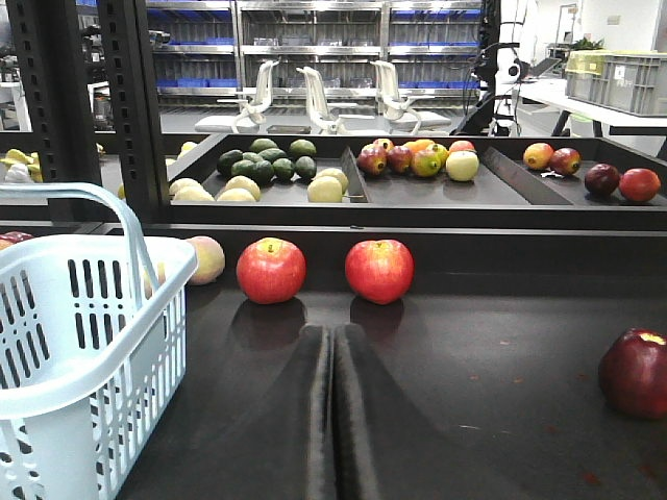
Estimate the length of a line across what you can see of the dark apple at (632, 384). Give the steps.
Physical span ≈ 8.4 cm
Opposite edges: (632, 328), (632, 417)
Span in pixels = 417 − 328 = 89 px
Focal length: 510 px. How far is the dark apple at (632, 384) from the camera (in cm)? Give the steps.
Depth = focal length × physical span ÷ span in pixels = 510 × 8.4 ÷ 89 = 48.1 cm
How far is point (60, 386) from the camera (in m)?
0.317
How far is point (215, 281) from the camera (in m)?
0.801
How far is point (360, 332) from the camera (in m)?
0.109
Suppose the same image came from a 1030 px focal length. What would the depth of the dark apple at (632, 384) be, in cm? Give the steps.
Depth = focal length × physical span ÷ span in pixels = 1030 × 8.4 ÷ 89 = 97.2 cm
